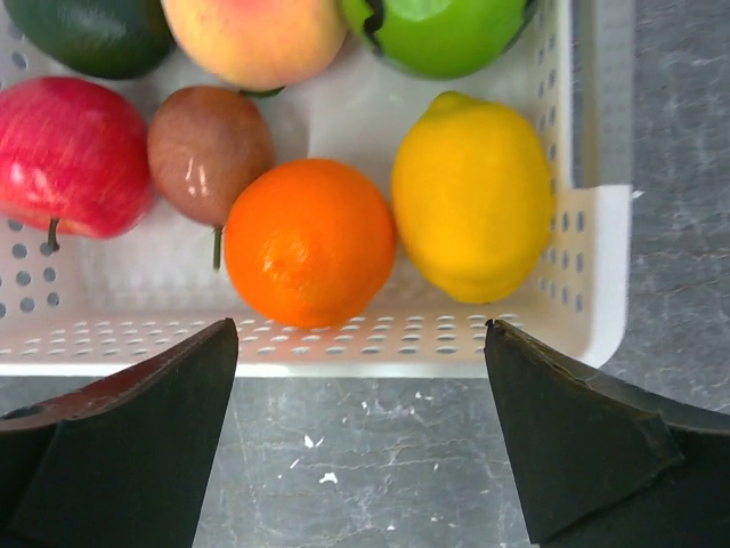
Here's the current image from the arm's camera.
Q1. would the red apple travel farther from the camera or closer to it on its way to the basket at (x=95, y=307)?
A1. Farther

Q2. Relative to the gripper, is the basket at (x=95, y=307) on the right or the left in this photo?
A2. Left

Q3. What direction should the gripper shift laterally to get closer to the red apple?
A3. Left

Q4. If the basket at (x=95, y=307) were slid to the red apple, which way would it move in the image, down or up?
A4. Up

